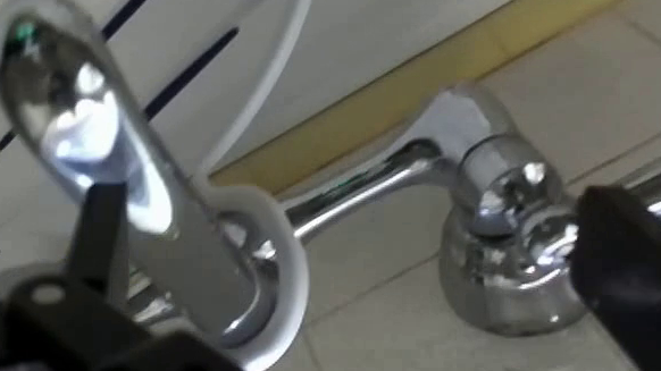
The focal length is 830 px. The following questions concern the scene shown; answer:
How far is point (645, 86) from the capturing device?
456 mm

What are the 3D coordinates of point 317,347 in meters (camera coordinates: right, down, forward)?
(-0.007, 0.075, 0.396)

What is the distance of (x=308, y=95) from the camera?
1.514 ft

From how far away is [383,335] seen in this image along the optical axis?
38.7 centimetres

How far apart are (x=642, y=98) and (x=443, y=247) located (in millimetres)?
144

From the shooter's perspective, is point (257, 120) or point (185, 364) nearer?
point (185, 364)

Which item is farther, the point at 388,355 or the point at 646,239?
the point at 388,355

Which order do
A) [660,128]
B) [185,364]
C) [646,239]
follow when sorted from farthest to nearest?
[660,128] → [646,239] → [185,364]

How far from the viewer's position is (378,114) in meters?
0.461

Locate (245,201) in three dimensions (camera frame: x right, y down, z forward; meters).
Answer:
(-0.030, 0.006, 0.296)

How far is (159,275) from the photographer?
0.240m

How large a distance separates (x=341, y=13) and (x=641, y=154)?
16.4cm

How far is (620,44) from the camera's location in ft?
1.556

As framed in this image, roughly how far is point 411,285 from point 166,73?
166 mm

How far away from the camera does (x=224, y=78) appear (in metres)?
0.429

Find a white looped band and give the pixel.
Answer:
(292, 20)

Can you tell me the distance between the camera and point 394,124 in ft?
1.519

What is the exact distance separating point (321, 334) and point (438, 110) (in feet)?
0.453
